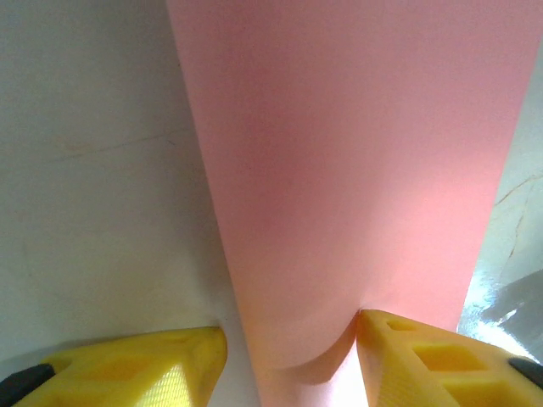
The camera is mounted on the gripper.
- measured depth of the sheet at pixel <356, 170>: 3.1 in
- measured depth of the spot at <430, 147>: 3.4 in
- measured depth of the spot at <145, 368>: 2.5 in
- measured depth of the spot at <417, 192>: 3.6 in
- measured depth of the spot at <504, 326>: 6.5 in
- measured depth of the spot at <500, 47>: 3.1 in
